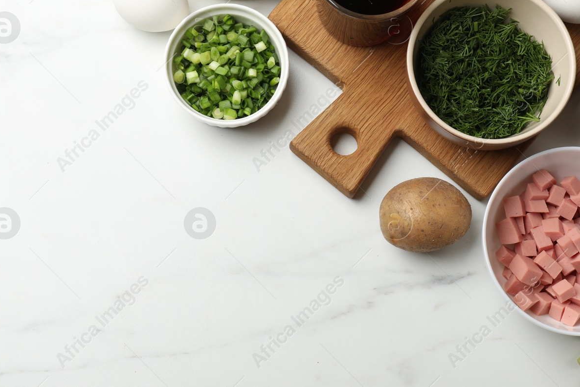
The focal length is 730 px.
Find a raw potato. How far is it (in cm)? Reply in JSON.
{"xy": [424, 215], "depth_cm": 49.1}
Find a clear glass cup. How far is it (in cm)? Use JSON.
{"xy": [367, 22], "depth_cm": 47.0}
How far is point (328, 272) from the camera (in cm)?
54.8
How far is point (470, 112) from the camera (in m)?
0.50
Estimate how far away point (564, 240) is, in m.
0.50
